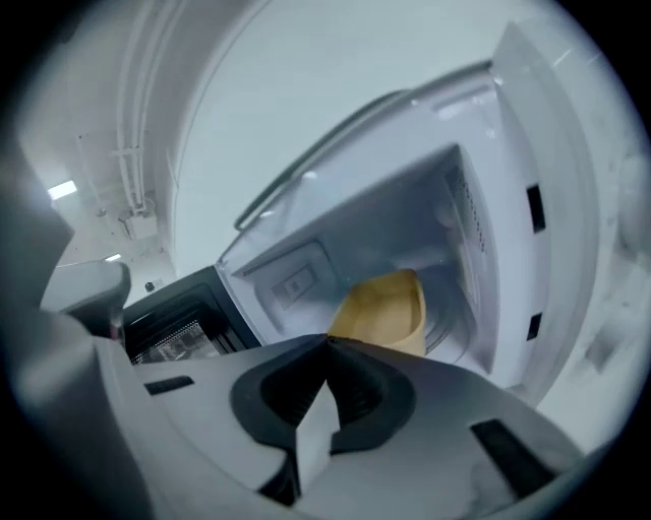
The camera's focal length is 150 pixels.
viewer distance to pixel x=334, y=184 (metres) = 0.093
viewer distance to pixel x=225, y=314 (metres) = 0.207
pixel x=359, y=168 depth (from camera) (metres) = 0.081
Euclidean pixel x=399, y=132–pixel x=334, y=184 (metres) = 0.048
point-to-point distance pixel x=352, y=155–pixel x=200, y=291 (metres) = 0.255
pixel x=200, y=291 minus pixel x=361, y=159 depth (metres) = 0.111
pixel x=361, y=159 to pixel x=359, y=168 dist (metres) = 0.005
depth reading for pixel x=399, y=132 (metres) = 0.062
